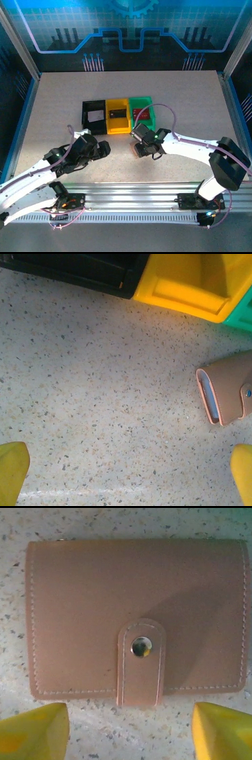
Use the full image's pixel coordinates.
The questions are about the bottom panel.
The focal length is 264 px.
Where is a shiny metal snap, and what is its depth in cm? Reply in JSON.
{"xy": [142, 647], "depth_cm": 12.1}
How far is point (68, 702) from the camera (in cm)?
14.4
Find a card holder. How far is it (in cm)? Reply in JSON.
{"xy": [111, 602], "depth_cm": 12.1}
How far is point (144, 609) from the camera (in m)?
0.121
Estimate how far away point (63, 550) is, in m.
0.123
